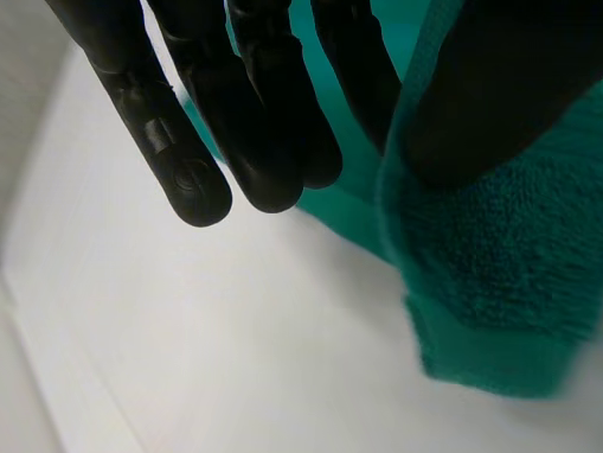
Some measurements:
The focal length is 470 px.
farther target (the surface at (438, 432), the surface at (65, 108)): The surface at (65, 108).
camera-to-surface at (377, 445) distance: 0.22 m.
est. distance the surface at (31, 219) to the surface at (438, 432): 0.53 m.
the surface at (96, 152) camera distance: 0.46 m.
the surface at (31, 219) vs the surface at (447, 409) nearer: The surface at (447, 409).
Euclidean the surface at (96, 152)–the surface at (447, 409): 0.40 m.
